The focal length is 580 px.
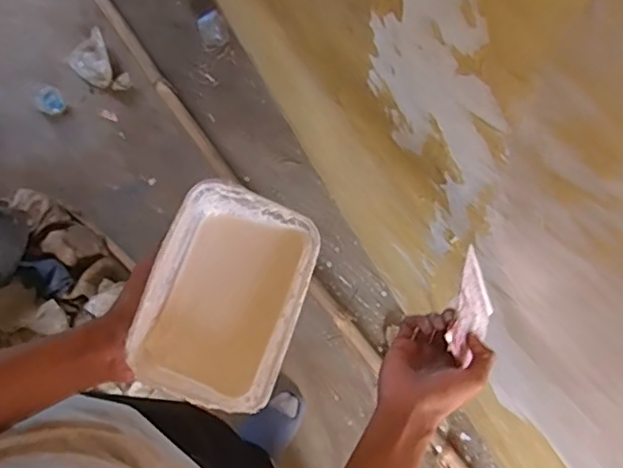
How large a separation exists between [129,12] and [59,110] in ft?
1.167

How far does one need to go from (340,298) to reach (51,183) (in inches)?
31.79

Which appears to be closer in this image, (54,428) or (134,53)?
(54,428)

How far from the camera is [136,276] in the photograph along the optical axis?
475mm

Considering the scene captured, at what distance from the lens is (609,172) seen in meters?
0.367

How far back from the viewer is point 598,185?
0.384 meters

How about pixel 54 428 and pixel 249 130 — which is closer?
pixel 54 428

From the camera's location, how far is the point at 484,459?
131.6cm

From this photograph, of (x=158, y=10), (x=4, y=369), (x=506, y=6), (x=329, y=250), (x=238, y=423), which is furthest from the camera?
(x=158, y=10)

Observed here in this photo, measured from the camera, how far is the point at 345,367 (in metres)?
1.371

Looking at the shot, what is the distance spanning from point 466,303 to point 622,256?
6.97 inches

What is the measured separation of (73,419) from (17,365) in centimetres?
7.2

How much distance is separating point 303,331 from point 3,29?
1176mm

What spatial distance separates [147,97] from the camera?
153.7 cm

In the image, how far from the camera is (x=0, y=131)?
1.537m

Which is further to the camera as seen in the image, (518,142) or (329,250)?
(329,250)

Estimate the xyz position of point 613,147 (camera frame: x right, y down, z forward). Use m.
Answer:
(0.181, -0.052, 0.349)

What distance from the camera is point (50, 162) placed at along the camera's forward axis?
1531mm

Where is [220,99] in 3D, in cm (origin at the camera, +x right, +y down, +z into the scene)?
(-24.1, -35.9, 154.7)

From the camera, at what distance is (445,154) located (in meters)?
0.613

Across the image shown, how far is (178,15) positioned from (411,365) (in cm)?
138.2

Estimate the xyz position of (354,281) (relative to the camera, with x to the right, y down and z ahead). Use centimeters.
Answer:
(10.6, 11.8, 143.2)

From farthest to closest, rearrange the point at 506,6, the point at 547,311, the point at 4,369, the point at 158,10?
the point at 158,10 > the point at 547,311 > the point at 4,369 > the point at 506,6
